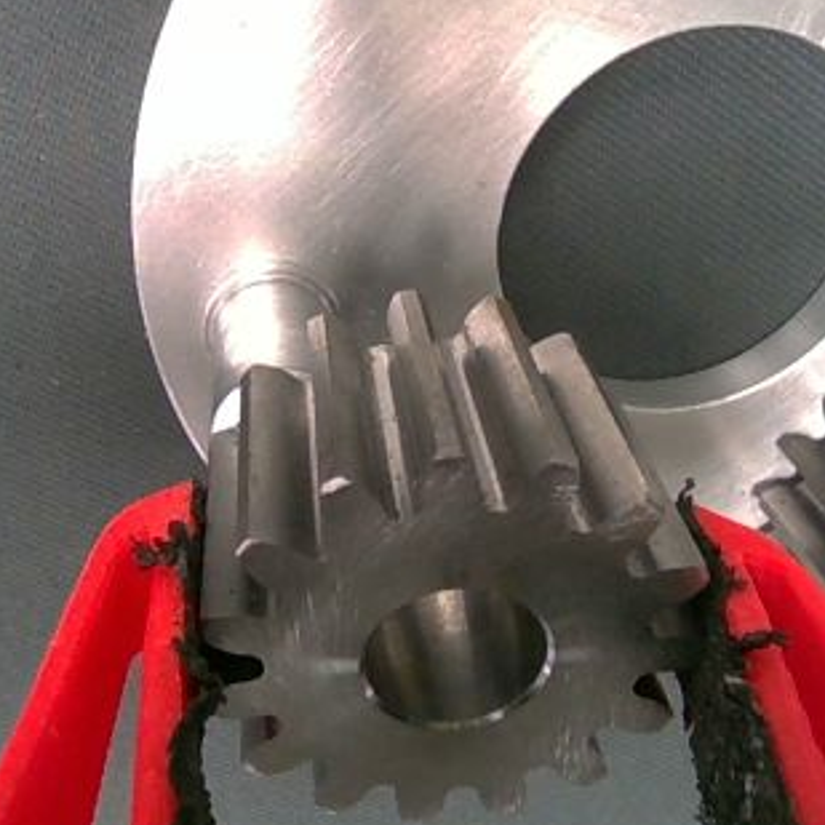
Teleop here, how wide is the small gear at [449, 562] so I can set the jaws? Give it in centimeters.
About 3.9 cm.
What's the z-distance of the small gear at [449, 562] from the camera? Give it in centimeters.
About 8.0 cm.
